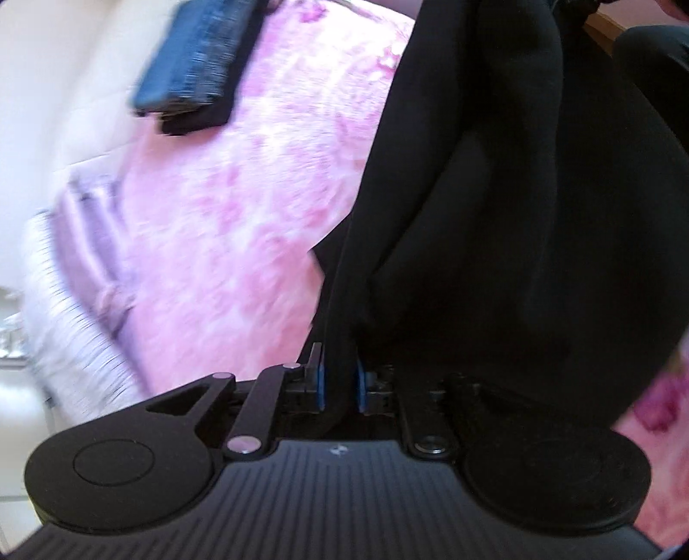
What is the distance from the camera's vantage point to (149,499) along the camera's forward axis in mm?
42

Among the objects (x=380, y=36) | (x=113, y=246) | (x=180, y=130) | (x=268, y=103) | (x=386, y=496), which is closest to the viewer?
(x=386, y=496)

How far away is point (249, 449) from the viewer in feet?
0.200

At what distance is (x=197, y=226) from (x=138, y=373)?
0.422 m

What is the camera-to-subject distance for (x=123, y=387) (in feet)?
1.778

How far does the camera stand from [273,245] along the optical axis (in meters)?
0.365

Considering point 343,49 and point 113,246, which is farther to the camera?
point 113,246

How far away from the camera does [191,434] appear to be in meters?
0.063

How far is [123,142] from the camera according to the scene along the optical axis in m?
0.686

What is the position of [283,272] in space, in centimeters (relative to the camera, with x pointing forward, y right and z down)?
(35.4, -5.9, -1.3)

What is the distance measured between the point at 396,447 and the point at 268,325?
319mm

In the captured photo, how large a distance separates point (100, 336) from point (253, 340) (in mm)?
456

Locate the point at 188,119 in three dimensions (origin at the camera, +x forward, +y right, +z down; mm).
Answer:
(456, -252, -278)

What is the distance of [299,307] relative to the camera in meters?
0.338

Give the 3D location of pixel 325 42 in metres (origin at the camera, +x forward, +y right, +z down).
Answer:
(0.319, -0.015, -0.299)

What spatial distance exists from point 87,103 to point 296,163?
0.721 metres

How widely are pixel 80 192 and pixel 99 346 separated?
0.455 metres

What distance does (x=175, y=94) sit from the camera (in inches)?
15.06

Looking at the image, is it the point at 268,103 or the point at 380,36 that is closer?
the point at 380,36

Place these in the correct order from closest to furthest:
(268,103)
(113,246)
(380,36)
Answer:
(380,36) < (268,103) < (113,246)

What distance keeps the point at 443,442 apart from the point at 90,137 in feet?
3.243

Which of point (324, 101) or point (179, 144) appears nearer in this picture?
point (324, 101)

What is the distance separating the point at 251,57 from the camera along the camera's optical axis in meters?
0.403
